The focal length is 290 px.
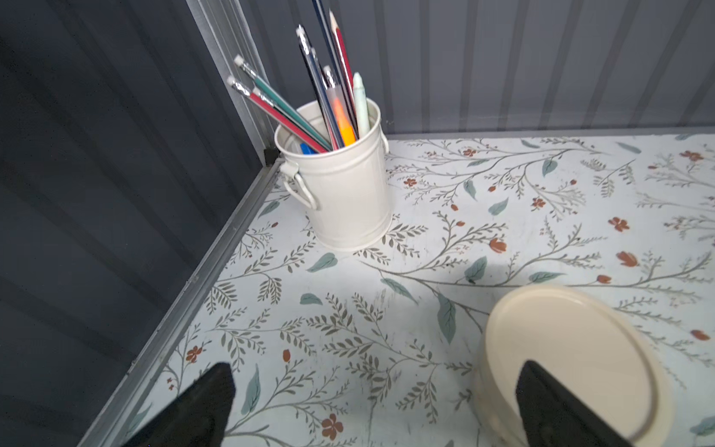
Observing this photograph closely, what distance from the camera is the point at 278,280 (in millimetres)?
295

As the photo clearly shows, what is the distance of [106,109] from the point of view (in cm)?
28.3

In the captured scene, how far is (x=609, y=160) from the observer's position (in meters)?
0.316

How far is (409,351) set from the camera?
0.228 meters

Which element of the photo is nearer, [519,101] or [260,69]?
[519,101]

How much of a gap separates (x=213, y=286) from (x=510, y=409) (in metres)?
0.278

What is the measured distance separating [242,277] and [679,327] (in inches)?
14.50

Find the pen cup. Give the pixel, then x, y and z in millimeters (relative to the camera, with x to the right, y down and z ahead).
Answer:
(341, 196), at (-13, -22, 251)

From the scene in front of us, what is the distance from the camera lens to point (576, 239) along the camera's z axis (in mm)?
261

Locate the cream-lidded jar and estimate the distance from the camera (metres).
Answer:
(572, 357), 0.140 metres

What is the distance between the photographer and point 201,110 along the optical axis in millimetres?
384

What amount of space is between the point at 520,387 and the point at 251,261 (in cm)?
28.0

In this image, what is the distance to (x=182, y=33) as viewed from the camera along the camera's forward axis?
35.2 cm

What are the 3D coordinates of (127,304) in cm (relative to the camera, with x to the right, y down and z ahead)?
(-23.4, 7.7, 31.2)

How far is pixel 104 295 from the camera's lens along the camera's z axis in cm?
29.1

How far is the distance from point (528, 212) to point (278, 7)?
39.3 centimetres

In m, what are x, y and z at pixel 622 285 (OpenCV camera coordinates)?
(0.218, 0.048, 0.227)

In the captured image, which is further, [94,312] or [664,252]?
[94,312]

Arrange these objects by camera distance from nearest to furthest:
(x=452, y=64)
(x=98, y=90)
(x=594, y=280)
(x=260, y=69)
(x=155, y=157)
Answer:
(x=594, y=280), (x=98, y=90), (x=155, y=157), (x=452, y=64), (x=260, y=69)
